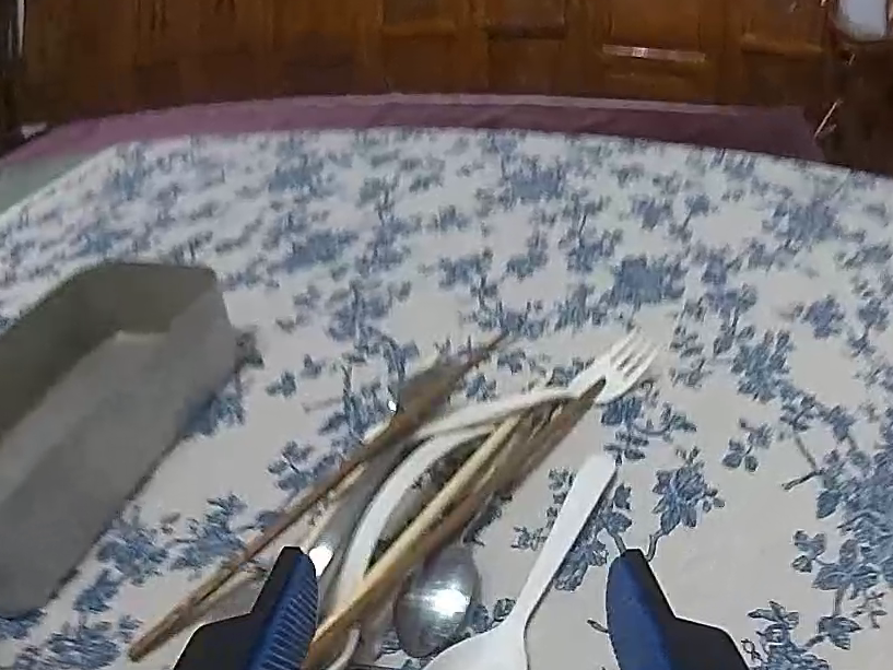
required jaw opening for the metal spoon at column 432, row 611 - 1.0 inches
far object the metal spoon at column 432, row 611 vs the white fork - The white fork
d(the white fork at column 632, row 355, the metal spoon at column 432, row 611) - 7.2 inches
